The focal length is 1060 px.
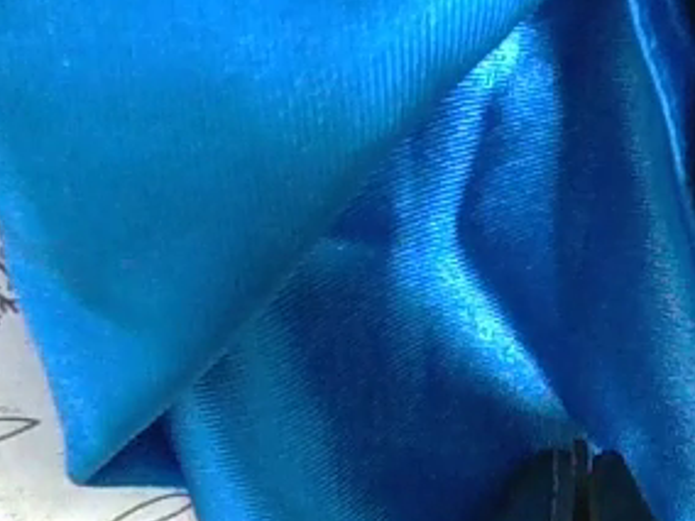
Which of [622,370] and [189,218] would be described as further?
[622,370]

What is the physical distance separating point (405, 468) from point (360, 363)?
0.047 ft

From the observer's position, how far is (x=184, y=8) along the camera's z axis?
9.6 centimetres

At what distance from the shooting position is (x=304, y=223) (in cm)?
10.2

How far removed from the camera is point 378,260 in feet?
0.391

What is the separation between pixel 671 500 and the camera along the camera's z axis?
0.438 ft

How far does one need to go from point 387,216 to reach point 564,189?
0.021 meters

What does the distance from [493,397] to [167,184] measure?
48mm

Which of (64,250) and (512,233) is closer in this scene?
(64,250)

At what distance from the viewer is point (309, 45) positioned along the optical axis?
0.097 metres

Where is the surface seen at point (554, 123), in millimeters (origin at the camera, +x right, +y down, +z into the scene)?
(24, -16, 119)

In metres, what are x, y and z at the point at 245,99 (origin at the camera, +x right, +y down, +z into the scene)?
(-0.008, -0.014, 0.098)

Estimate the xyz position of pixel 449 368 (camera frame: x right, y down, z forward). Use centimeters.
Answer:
(1.2, 1.3, 12.4)

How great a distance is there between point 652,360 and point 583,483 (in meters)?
0.018

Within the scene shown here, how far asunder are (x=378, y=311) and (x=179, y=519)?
0.111 feet

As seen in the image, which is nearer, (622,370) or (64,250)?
(64,250)

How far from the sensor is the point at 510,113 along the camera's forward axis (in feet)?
0.387

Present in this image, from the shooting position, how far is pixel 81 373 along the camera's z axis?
0.107 meters

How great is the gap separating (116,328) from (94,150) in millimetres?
17

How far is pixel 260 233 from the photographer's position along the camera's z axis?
4.01 inches

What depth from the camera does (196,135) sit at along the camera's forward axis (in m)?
0.099
